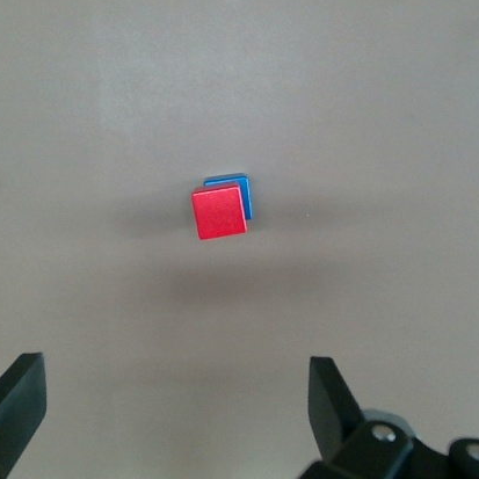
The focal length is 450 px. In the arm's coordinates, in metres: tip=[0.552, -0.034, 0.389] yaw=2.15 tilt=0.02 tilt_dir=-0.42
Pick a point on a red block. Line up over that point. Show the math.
Red block: pixel (216, 203)
Where the gripper would land: (202, 224)
Gap right in the picture ≈ 0.014 m
Gap up in the picture ≈ 0.022 m
Picture right, in the arm's axes = (cos(yaw), sin(yaw)) = (cos(2.15), sin(2.15)) = (-0.547, 0.837)
Picture up, in the arm's axes = (-sin(yaw), cos(yaw)) = (-0.837, -0.547)
Move = gap right × picture right + gap up × picture up = 0.014 × (-0.547, 0.837) + 0.022 × (-0.837, -0.547) = (-0.026, 0.000) m
Target = tip + move = (0.552, -0.034) + (-0.026, 0.000) = (0.526, -0.034) m
Distance to move = √((-0.026)² + 0.000²) = 0.026 m
Already lined up (within 0.02 m)? 0.026 ≥ 0.02, so no
